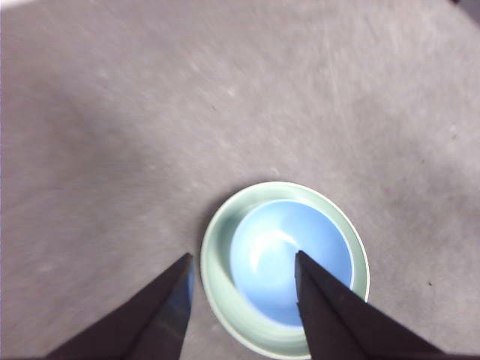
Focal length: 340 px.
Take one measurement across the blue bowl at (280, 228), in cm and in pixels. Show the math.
Actual span ≈ 12.9 cm
Edge pixels: (242, 294), (333, 223)
Span in pixels = sqrt((333 - 242)^2 + (294 - 223)^2) = 115 px
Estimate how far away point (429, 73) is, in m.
0.616
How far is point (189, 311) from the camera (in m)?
0.112
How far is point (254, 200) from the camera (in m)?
0.427
